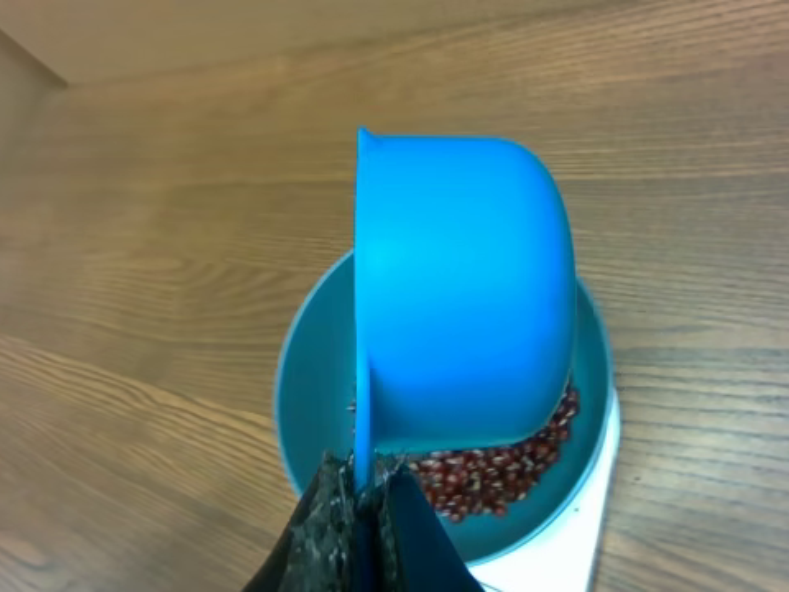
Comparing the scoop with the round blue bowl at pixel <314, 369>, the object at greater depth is the round blue bowl.
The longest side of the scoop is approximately 71 millimeters.
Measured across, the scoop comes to 47 millimeters.
